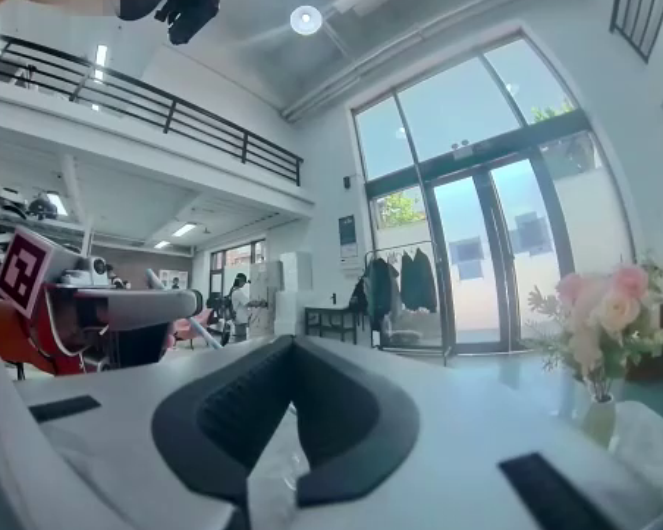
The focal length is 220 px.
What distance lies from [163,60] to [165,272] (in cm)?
622.2

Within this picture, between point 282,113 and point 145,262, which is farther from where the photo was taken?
point 145,262

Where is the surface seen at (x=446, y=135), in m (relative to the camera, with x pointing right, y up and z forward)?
(1.973, 2.009, 3.108)

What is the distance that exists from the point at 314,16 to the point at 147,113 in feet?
10.111

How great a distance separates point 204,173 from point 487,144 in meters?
4.174

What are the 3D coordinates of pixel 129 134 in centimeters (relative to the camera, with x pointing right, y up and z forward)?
(-238.8, 146.9, 166.7)

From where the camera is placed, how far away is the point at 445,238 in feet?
10.812

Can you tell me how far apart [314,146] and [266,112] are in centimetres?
126.2

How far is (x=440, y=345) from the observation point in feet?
10.323

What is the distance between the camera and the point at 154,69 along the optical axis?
1.912m

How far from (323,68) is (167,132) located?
3621 millimetres

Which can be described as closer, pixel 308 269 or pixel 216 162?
pixel 216 162

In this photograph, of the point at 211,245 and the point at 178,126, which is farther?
the point at 211,245

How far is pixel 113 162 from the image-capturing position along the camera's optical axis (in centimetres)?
167.6

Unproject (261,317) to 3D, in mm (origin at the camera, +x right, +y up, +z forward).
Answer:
(-1326, -1062, 4214)

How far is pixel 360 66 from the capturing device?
3117 millimetres

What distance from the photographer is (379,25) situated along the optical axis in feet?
8.939

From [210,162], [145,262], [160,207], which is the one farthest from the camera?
[145,262]

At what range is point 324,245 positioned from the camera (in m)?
3.941

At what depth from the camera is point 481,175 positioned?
2.903 meters

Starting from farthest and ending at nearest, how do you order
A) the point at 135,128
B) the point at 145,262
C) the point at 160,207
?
the point at 145,262 → the point at 160,207 → the point at 135,128

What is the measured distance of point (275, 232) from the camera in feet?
15.347

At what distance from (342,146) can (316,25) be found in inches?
86.59
